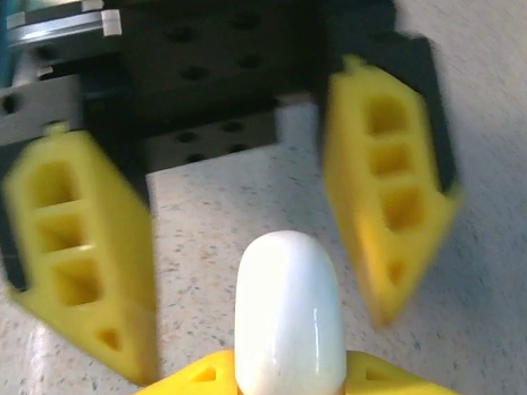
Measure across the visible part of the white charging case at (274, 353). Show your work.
Actual size ≈ 1.9 cm
Opposite edges: (235, 355), (346, 350)
Size in pixels = √((346 − 235)² + (355 − 350)²) = 111 px
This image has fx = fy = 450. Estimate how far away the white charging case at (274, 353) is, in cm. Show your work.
Distance from the camera = focal length × actual size ÷ size in pixels = 450 × 1.9 ÷ 111 = 7.7 cm
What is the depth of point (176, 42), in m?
0.120
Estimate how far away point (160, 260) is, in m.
0.273
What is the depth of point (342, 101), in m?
0.109
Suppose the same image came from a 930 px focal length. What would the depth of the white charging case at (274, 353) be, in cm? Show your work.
Distance from the camera = focal length × actual size ÷ size in pixels = 930 × 1.9 ÷ 111 = 15.9 cm
